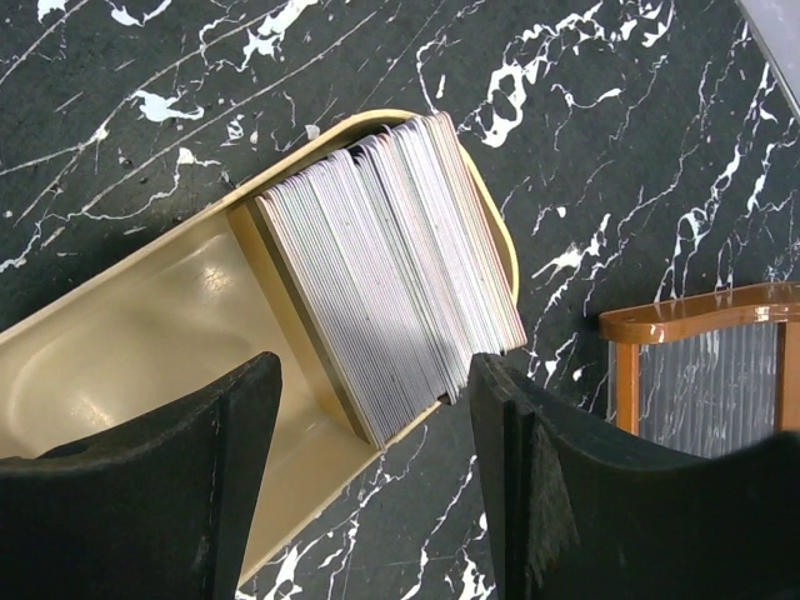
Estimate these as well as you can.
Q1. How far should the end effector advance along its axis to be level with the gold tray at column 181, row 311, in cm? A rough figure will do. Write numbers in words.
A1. three centimetres

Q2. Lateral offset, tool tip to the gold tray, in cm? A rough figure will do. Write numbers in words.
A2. seven centimetres left

